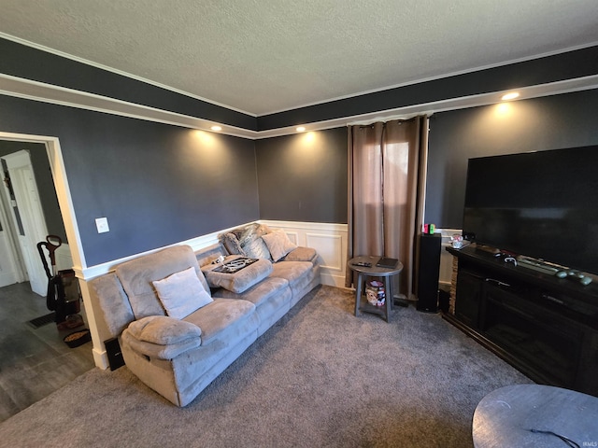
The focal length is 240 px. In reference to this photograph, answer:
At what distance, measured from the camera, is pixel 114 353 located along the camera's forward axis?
2.09m

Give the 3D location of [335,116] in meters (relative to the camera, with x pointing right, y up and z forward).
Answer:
(0.46, 1.35, 2.96)

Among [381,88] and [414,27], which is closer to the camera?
[414,27]

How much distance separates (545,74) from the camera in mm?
2045

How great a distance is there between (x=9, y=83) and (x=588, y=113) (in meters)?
4.52

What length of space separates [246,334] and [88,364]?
151 centimetres

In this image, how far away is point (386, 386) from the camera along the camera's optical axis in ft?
6.05

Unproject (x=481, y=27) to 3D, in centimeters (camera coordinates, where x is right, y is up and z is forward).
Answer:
(126, 135, 163)

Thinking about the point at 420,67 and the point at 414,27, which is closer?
the point at 414,27

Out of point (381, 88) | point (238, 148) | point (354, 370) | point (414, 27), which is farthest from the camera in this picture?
point (238, 148)

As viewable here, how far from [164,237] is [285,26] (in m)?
2.31

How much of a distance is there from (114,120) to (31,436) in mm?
2439

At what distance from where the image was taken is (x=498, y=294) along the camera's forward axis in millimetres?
2121

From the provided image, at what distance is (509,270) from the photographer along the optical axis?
1.96 m

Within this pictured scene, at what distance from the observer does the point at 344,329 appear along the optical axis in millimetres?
2592

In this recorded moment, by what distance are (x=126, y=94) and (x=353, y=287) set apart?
3.38 metres

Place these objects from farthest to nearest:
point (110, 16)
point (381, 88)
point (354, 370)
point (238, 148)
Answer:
point (238, 148) → point (381, 88) → point (354, 370) → point (110, 16)

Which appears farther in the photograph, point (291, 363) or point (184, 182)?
point (184, 182)

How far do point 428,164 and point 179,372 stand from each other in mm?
3180

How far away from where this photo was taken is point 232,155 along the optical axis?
3484 millimetres

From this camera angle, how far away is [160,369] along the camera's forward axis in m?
1.71

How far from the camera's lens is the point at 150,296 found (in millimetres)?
2100

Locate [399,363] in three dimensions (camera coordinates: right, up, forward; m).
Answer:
(0.88, -1.23, 2.08)
